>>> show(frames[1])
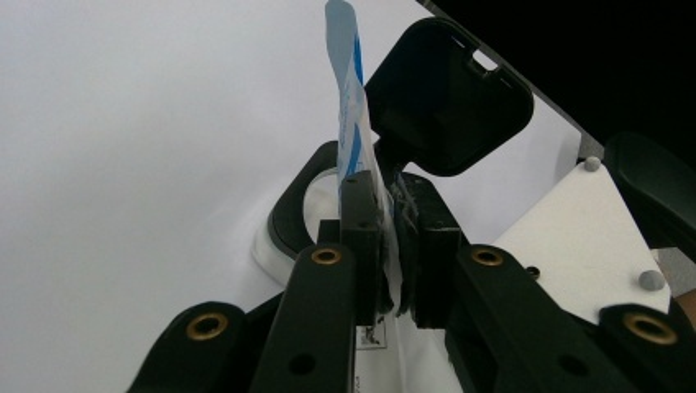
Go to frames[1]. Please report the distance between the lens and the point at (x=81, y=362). The camera is separated from the point at (x=81, y=362) by 19.1 centimeters.
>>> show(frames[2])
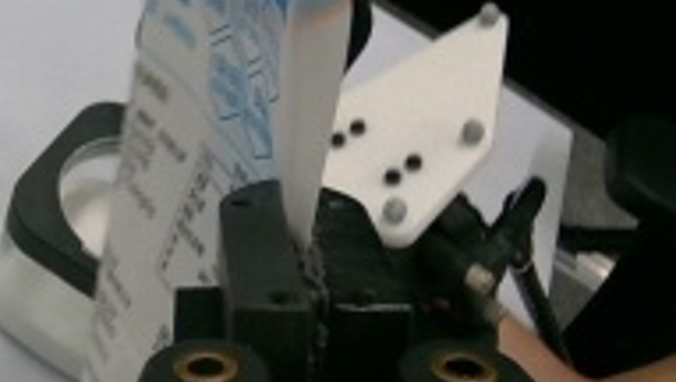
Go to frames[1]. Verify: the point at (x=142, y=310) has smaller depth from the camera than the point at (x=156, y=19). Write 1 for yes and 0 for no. 1
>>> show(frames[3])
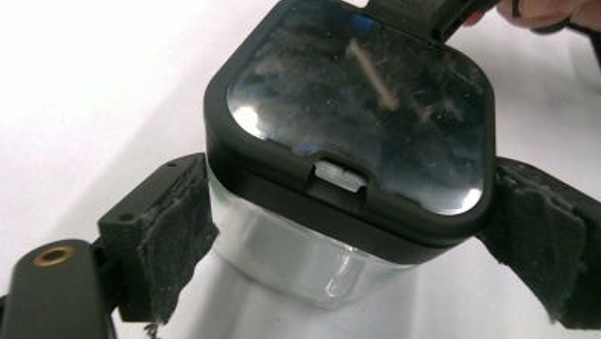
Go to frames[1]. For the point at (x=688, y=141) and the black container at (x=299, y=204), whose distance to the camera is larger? Of the pair the point at (x=688, y=141) and the black container at (x=299, y=204), the one farther out is the point at (x=688, y=141).
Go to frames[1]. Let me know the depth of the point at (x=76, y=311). From the lens, the point at (x=76, y=311) is about 19.8 centimeters away.
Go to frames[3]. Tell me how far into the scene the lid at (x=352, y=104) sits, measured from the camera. Judging by eye, the lid at (x=352, y=104) is 8.6 centimeters from the camera.
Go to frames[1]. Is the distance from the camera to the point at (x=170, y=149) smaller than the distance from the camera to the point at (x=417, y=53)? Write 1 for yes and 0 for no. 0
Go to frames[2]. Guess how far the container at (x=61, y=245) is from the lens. The distance between the camera and the container at (x=61, y=245) comes out to 24.1 centimeters.
